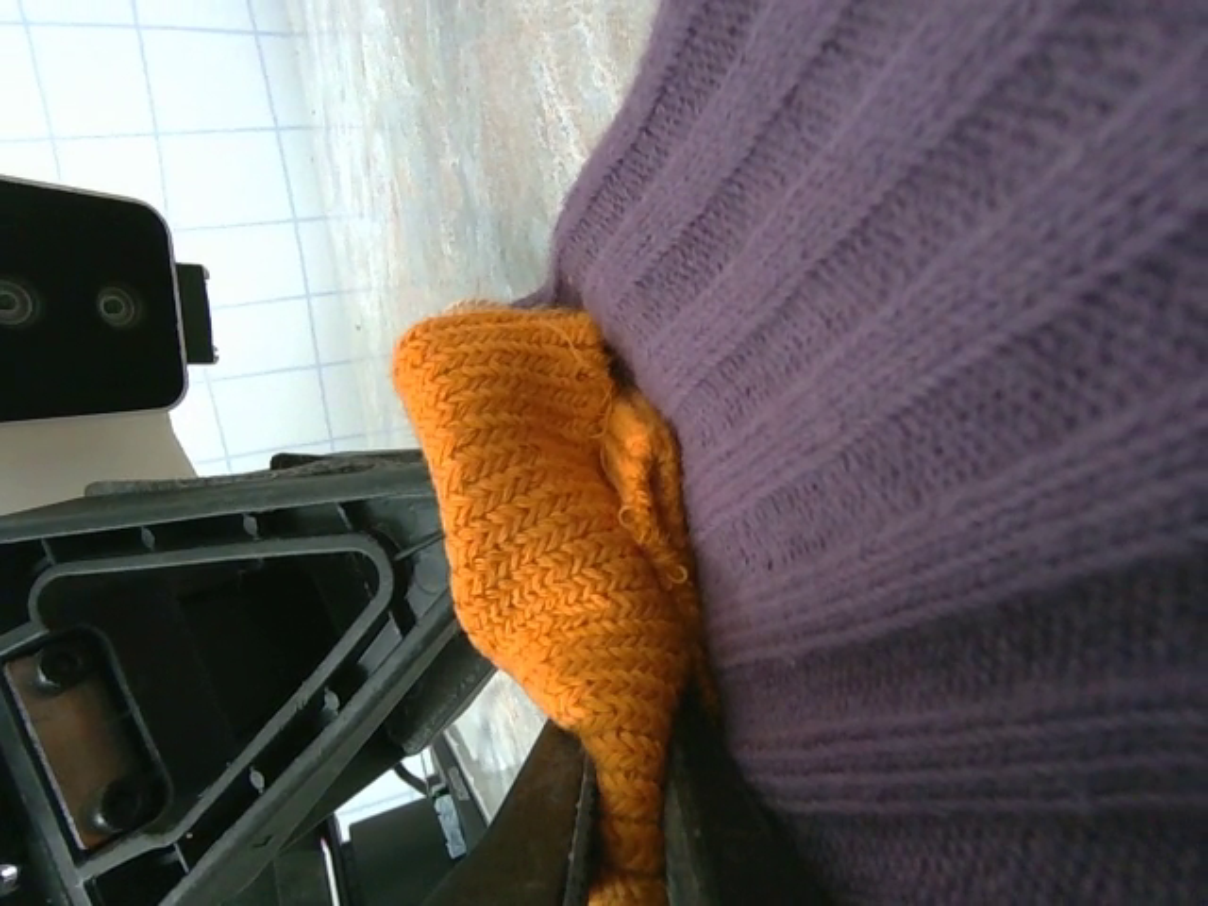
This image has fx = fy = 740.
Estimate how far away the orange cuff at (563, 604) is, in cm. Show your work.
Physical size ≈ 2.6 cm
Edge pixels: (465, 631), (690, 570)
Size in pixels = √((690 − 465)² + (631 − 570)²) = 233 px
Depth = focal length × physical size ÷ size in pixels = 740 × 2.6 ÷ 233 = 8.3 cm
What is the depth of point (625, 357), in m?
0.091
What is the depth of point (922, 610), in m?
0.057
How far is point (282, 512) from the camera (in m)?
0.096
